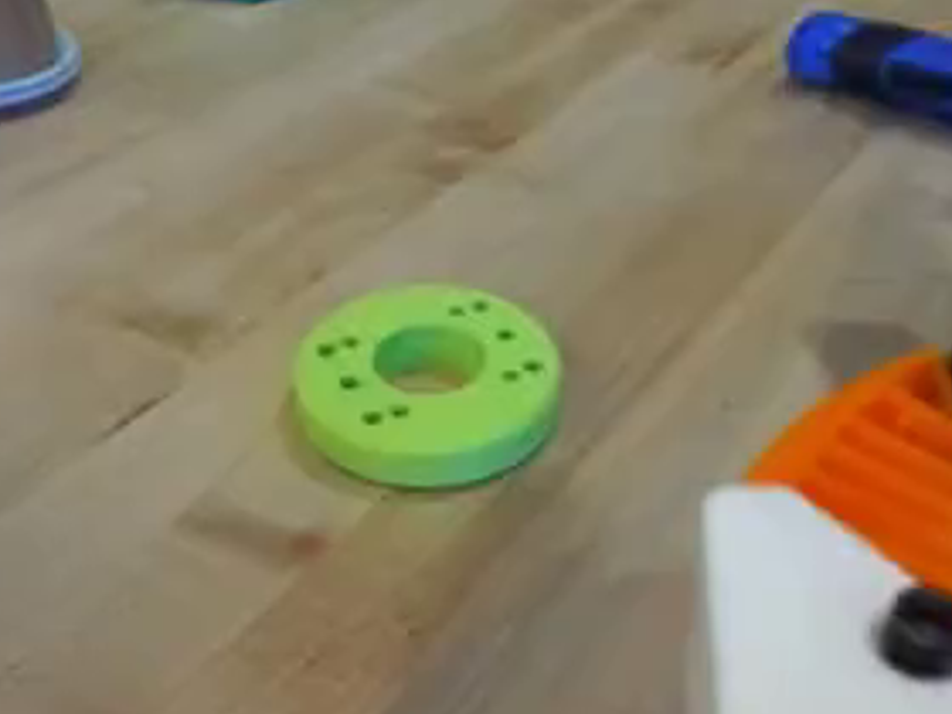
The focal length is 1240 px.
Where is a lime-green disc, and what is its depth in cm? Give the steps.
Pixel: (430, 362)
Edge pixels: (294, 387), (559, 387)
Size in pixels = 559 - 294 = 265 px
Physical size ≈ 8.5 cm
Depth = focal length · physical size / size in pixels = 1240 · 8.5 / 265 = 39.8 cm
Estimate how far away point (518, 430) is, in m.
0.395
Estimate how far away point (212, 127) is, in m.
0.559
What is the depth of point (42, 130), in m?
0.544
